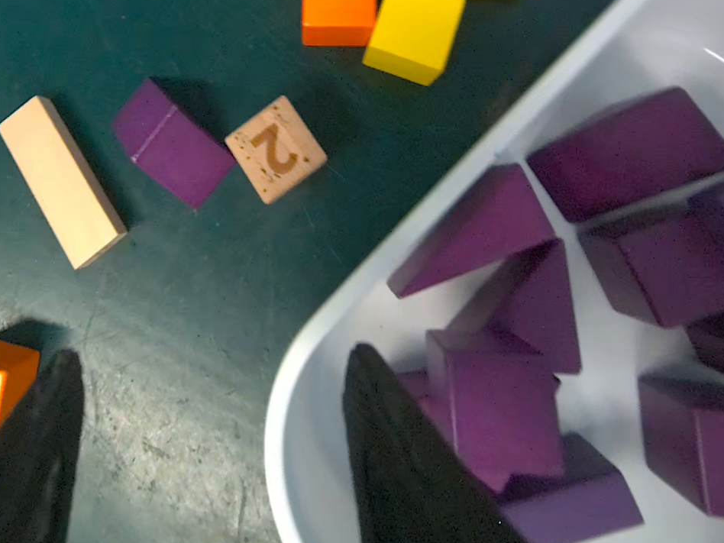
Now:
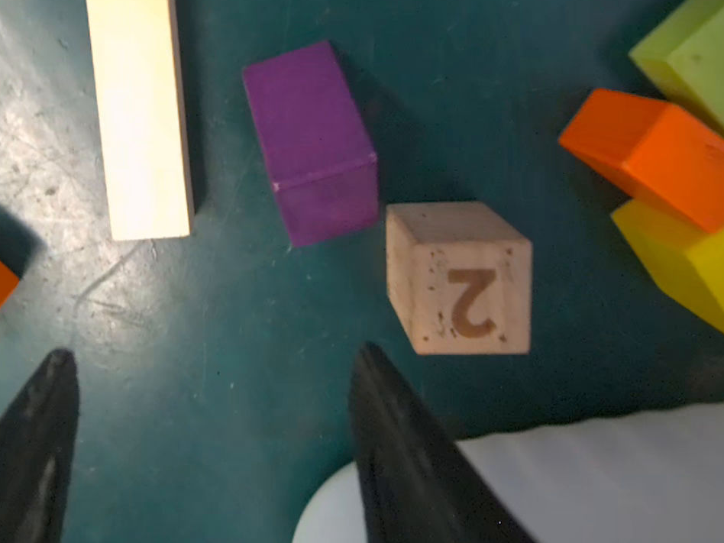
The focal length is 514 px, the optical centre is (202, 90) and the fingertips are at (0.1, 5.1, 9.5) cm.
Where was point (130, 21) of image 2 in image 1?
[29, 131]
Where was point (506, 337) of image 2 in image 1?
[308, 158]
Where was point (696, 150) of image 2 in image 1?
out of view
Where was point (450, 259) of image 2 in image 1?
[247, 134]
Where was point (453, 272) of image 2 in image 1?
[253, 140]
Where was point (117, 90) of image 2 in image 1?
[38, 173]
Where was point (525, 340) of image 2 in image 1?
[319, 152]
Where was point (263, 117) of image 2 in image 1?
[125, 137]
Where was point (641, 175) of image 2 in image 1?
[317, 23]
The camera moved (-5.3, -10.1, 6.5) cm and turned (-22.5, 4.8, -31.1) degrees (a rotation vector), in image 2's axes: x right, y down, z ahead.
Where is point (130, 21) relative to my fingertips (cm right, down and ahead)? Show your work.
Same point in image 1: (29, 131)
Lens distortion: small
With the camera's turn undone = (29, 131) rotated by (22.5, -4.8, 31.1) degrees = (26, -191)
Parallax in y = -191 - 21 = -212 px
Pixels from centre = -191 - 90 = -281 px
Depth = (focal length * move down - pixels from centre * move ahead) / parallax = (514 * (-10.1) - (-281) * 6.5) / (-212) = (-5191.4 - (-1826.5)) / (-212) = -3364.9 / (-212) = 15.9 cm
Right of the camera = (x - centre x) * depth / focal length = (130 - 202) * 15.9 / 514 = -2.2 cm
Down from the camera = (y - centre y) * depth / focal length = (21 - 90) * 15.9 / 514 = -2.1 cm
From the fingertips = (right, down, depth) - fingertips = (-2.2, -2.1, 15.9) - (0.1, 5.1, 9.5) = (-2.3, -7.2, 6.4) cm
Between the fingers? no
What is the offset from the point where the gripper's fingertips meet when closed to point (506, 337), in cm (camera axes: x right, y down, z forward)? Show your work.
Same point in image 1: (308, 158)
Lens distortion: small
With the camera's turn undone = (308, 158) rotated by (22.5, -4.8, 31.1) degrees = (270, -3)
Parallax in y = -3 - 337 = -340 px
Pixels from centre = -3 - 90 = -93 px
Depth = (focal length * move down - pixels from centre * move ahead) / parallax = (514 * (-10.1) - (-93) * 6.5) / (-340) = (-5191.4 - (-604.5)) / (-340) = -4586.9 / (-340) = 13.5 cm
Right of the camera ~ 8.0 cm
Down from the camera ~ 6.1 cm
From the fingertips = (right, down, depth) - fingertips = (8.0, 6.1, 13.5) - (0.1, 5.1, 9.5) = (7.9, 1.0, 4.0) cm
Between the fingers? no
